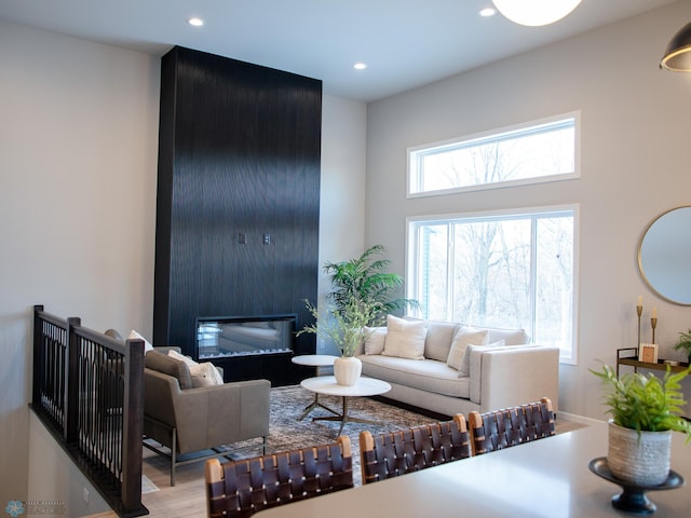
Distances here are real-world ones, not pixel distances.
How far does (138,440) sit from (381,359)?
3.24 meters

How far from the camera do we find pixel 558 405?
553 cm

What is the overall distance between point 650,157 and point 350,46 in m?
3.15

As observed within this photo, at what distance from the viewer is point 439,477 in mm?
1508

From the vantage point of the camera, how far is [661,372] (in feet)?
15.5

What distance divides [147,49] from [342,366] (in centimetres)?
408

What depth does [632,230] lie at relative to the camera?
16.5ft

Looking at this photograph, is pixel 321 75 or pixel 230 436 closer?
pixel 230 436

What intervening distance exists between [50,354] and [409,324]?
3.62 metres

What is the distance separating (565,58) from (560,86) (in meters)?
0.27

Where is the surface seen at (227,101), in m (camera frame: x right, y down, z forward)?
(-1.33, -1.77, 6.32)

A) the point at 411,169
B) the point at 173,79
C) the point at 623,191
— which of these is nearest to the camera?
the point at 623,191

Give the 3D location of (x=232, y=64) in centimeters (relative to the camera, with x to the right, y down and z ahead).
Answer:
(-128, -222, 637)

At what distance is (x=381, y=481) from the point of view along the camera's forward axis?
57.7 inches

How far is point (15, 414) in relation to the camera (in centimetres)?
548

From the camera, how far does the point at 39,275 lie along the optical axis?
5.59 metres

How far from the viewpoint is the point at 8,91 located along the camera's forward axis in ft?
17.9

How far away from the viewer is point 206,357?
20.3 feet

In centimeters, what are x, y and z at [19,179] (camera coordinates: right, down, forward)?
(-320, -78, 551)

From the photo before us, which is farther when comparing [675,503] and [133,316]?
[133,316]

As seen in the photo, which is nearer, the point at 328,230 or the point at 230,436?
the point at 230,436

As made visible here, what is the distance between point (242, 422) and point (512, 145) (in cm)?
426

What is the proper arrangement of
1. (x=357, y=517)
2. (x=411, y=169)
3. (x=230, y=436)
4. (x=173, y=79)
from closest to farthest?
1. (x=357, y=517)
2. (x=230, y=436)
3. (x=173, y=79)
4. (x=411, y=169)
